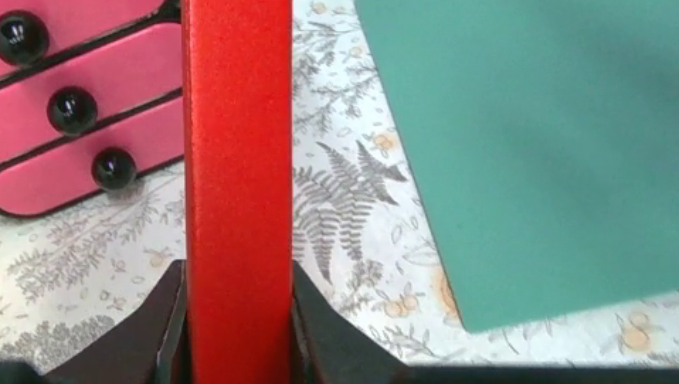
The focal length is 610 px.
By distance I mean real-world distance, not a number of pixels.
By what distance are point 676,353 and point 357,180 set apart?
0.20m

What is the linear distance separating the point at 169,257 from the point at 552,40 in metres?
0.30

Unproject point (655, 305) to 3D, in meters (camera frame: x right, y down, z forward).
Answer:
(0.159, 0.058, 0.335)

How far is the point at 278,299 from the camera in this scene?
10.2 centimetres

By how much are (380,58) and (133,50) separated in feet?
0.63

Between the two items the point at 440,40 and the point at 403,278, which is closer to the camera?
the point at 403,278

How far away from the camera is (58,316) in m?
0.38

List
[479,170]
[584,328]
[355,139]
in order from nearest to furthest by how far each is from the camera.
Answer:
[584,328] < [479,170] < [355,139]

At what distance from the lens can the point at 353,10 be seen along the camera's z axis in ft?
1.68

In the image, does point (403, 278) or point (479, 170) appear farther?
point (479, 170)

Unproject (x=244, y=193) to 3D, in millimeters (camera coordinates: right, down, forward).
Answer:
(-16, 0, 99)

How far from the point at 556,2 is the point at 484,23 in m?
0.05

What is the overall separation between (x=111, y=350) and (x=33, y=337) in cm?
34.2

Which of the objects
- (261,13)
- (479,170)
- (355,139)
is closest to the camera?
(261,13)

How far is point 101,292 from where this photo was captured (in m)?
0.39

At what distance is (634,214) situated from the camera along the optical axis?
361 mm

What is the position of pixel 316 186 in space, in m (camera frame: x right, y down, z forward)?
(-0.016, -0.004, 0.411)

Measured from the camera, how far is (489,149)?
0.40m

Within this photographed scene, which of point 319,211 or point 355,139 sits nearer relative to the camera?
point 319,211

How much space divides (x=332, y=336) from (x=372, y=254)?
28.2 centimetres

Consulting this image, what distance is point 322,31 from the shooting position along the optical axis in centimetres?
50.2

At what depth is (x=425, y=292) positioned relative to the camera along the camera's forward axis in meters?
0.36

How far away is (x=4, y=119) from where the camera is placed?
352 millimetres
